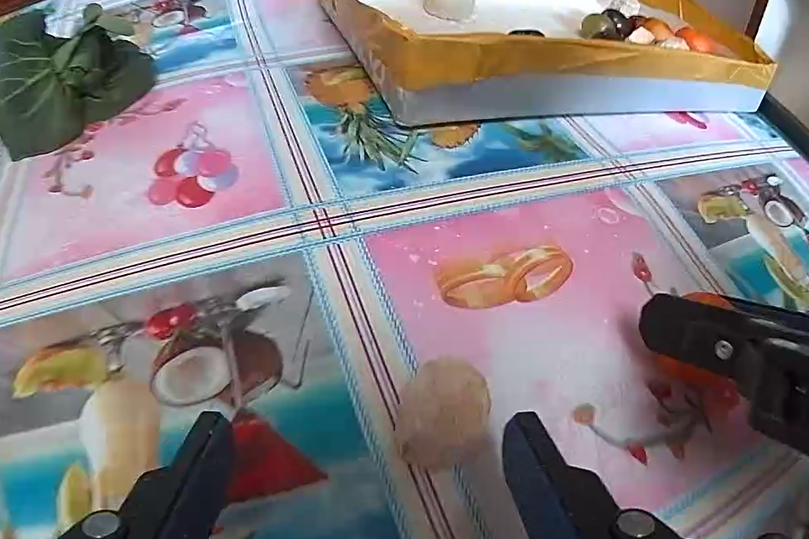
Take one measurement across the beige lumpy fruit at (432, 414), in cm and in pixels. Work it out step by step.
Physical size: about 2.3 cm
Endpoints: (397, 413), (489, 416)
Size in the image = sqrt((489 - 397)^2 + (416 - 413)^2) = 92 px
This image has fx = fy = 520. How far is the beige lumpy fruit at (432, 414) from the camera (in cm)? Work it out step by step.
Depth = focal length * physical size / size in the image = 520 * 2.3 / 92 = 13.0 cm
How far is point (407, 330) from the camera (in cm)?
16.3
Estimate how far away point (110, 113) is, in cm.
24.4
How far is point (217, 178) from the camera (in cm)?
20.9
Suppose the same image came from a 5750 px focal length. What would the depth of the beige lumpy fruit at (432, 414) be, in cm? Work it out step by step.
Depth = focal length * physical size / size in the image = 5750 * 2.3 / 92 = 143.7 cm
